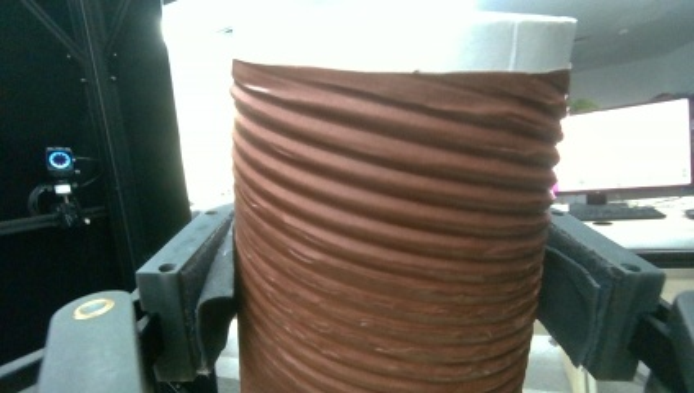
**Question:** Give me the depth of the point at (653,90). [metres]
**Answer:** About 2.03 m.

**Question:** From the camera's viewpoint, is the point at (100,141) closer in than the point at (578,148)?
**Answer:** Yes.

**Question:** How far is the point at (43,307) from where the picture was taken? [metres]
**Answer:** It's roughly 1.16 m from the lens.

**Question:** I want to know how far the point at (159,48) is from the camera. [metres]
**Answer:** About 1.26 m from the camera.

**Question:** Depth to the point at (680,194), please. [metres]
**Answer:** Looks like 1.45 m.

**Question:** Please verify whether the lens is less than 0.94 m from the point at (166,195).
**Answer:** No.

